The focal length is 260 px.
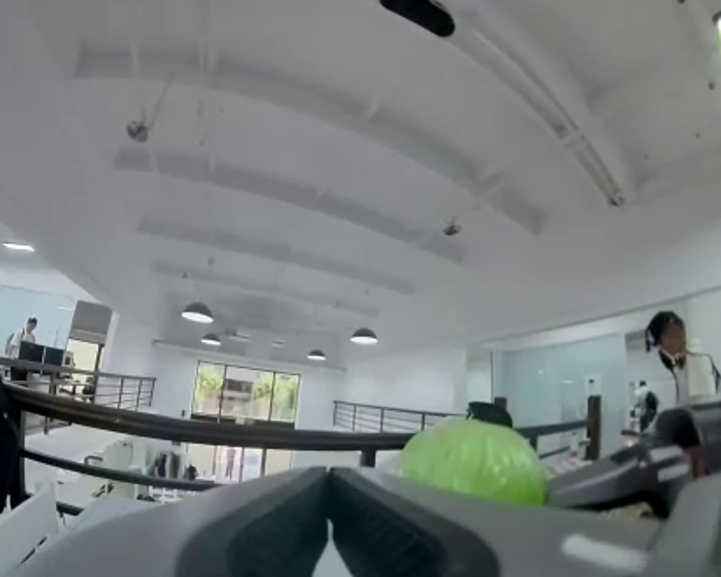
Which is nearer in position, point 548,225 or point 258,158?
point 258,158

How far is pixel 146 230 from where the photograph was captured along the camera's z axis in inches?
133.34

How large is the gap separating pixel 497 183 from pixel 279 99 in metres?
2.432

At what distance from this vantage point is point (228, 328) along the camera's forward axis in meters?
5.610

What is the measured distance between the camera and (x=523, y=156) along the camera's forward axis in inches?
101.21

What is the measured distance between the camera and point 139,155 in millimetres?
2452

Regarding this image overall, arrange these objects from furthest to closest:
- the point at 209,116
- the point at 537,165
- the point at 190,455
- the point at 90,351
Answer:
1. the point at 190,455
2. the point at 90,351
3. the point at 537,165
4. the point at 209,116

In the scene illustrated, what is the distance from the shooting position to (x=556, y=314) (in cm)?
341.0

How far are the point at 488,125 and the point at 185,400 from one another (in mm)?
7062

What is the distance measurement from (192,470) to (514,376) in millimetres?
7561

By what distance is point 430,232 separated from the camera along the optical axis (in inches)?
160.79

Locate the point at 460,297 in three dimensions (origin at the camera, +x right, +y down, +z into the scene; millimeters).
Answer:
(1818, 128, 4788)

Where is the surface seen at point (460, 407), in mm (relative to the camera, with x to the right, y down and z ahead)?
(1868, 2091, 4410)

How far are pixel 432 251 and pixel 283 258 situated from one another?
241.9 cm

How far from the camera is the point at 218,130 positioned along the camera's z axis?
2405mm

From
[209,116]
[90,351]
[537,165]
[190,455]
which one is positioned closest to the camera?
[209,116]

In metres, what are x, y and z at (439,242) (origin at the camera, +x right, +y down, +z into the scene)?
(1.262, -0.743, 4.291)

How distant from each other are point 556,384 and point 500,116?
4.886 metres

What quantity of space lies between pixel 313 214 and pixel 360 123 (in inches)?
61.09

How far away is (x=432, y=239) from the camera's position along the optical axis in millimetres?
4218

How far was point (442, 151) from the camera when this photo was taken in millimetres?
2720

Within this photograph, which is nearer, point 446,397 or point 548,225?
point 548,225

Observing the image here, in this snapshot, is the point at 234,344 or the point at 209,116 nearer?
the point at 209,116
